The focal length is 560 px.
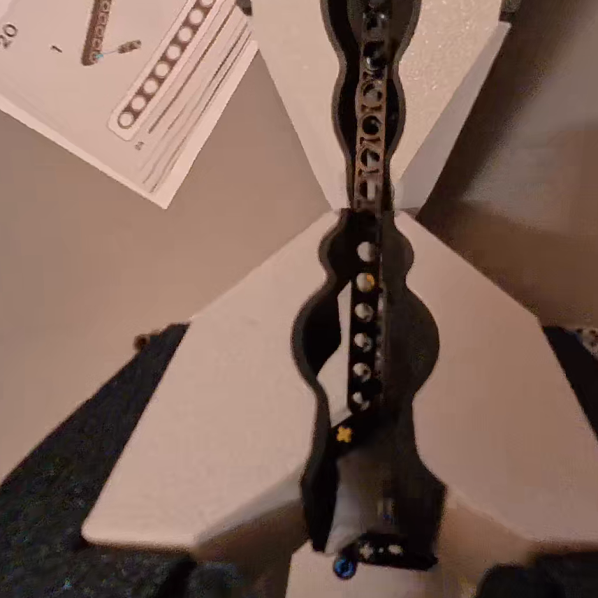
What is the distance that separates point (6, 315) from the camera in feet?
0.793

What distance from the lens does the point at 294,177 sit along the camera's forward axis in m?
0.213

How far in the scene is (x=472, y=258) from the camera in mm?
196

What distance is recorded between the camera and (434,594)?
197 millimetres

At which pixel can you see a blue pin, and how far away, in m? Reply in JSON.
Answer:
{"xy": [345, 568], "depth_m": 0.171}

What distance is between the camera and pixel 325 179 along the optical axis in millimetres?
156

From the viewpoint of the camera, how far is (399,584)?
20.1 centimetres

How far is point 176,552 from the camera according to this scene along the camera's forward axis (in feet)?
0.218

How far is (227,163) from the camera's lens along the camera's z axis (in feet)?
0.720
